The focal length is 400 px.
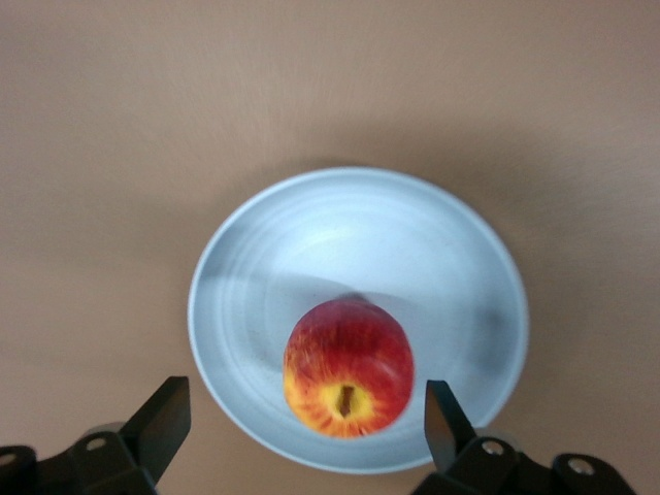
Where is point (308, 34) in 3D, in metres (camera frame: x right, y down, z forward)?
(-0.013, -0.118, 0.215)

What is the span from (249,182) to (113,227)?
97 millimetres

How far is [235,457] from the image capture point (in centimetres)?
30.4

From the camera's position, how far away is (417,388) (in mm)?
259

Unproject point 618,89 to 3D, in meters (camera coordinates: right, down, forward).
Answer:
(0.149, -0.085, 0.208)

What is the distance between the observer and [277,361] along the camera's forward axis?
26.8cm

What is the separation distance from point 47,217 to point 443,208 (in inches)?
9.93

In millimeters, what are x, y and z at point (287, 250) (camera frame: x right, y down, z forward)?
(-28, -1, 241)

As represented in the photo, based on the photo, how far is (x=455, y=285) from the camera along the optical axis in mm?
235

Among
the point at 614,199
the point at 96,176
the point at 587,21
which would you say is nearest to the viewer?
the point at 587,21

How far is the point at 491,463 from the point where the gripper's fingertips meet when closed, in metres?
0.083

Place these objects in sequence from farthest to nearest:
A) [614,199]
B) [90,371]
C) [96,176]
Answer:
[90,371], [96,176], [614,199]

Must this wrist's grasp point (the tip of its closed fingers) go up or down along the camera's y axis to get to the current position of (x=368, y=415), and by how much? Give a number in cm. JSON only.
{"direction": "down", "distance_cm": 2.2}

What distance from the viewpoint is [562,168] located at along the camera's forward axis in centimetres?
22.1

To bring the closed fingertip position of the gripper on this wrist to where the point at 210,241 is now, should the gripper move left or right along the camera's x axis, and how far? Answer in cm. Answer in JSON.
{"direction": "left", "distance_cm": 6.1}

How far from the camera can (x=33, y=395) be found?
30.5cm

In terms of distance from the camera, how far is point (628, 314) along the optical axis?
0.793 feet

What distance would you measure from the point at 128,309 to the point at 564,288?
28.5 cm

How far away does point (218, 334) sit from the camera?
256 millimetres

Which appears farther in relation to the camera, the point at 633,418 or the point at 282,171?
the point at 633,418

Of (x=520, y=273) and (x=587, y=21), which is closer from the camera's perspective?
(x=587, y=21)

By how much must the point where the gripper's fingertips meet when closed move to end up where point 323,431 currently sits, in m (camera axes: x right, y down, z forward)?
(0.005, 0.033, 0.047)

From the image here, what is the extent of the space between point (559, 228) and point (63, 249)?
31.6 centimetres

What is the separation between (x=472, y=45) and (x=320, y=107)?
87 mm

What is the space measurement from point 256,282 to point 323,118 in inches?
4.18

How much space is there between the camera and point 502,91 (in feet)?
0.700
